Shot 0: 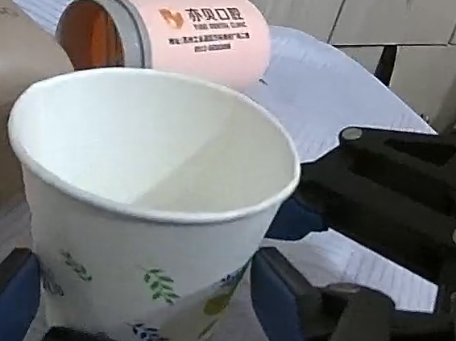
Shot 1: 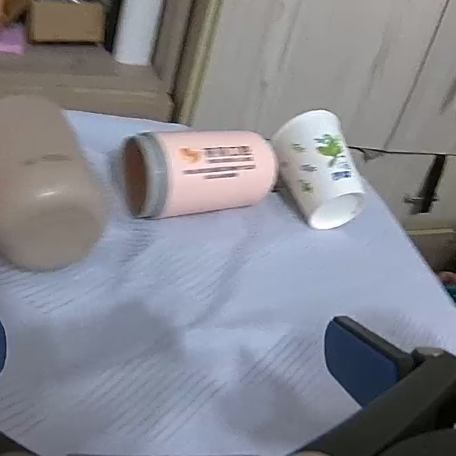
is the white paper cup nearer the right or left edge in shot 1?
right
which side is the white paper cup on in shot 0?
left
